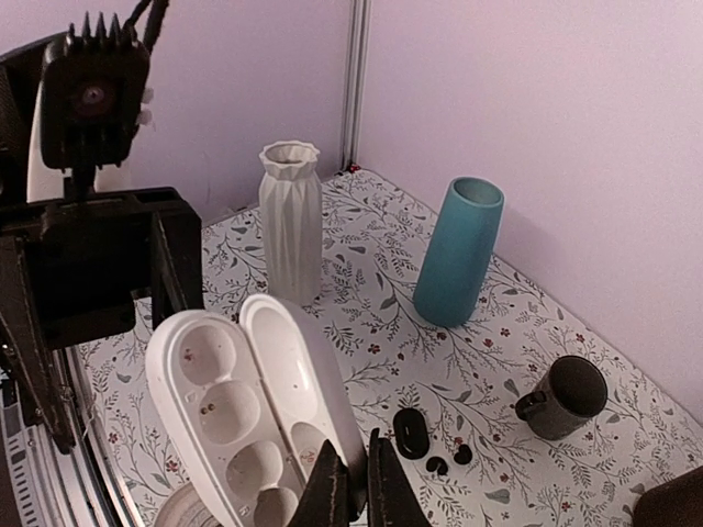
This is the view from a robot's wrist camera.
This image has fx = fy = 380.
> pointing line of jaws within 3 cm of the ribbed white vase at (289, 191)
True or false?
False.
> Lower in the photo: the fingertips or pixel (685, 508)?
Pixel (685, 508).
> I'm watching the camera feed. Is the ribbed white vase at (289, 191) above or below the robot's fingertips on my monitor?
Above.
